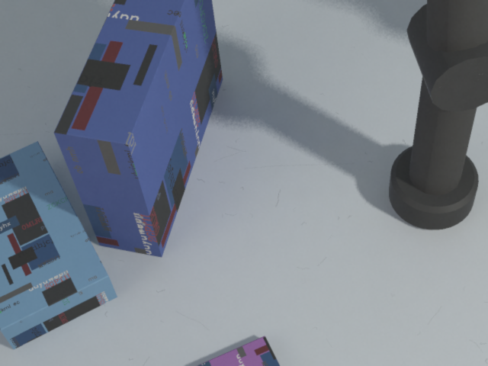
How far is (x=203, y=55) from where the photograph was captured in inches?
31.61

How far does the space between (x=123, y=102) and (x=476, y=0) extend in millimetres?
264

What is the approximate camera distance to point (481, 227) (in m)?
0.771

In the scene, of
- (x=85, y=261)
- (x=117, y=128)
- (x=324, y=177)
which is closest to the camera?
(x=117, y=128)

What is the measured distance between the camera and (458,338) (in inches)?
28.13

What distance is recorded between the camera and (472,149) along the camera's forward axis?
2.686ft

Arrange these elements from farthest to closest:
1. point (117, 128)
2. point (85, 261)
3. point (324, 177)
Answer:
point (324, 177) → point (85, 261) → point (117, 128)

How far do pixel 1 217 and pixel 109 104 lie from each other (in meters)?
0.175

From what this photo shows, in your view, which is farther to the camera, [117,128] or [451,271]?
[451,271]

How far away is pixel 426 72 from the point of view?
0.625m

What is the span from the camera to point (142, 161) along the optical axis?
0.678 metres

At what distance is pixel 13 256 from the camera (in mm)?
743

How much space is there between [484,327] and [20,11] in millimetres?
590

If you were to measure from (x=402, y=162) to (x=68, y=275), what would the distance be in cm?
30.2

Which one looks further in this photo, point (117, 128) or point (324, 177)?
point (324, 177)

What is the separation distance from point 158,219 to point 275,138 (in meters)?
0.157

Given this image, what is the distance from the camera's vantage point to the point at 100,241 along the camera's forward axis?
78.0 cm

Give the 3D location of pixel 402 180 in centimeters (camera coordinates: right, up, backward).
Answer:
(13.7, 0.2, -76.3)

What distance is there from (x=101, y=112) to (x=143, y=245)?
0.503 feet

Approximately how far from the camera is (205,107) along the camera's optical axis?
0.839 metres

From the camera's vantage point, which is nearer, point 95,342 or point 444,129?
point 444,129

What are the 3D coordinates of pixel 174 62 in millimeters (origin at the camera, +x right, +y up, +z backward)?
(-56, 98, -720)

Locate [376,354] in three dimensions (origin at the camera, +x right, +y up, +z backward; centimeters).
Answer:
(10.6, -13.8, -71.2)
